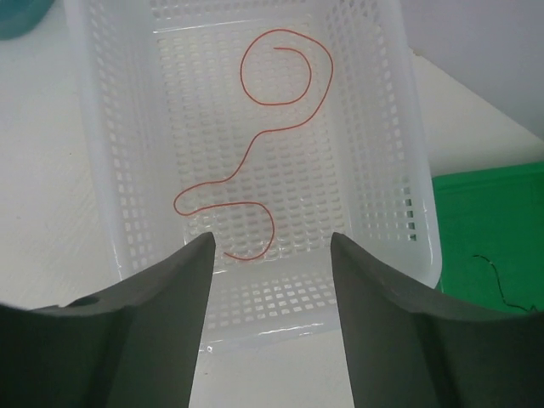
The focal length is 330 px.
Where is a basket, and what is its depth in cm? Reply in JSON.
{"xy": [172, 121], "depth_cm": 35.5}
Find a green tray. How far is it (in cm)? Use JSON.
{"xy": [490, 210], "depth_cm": 40.5}
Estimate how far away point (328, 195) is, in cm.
37.7
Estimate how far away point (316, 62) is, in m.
0.384
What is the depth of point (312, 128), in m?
0.380
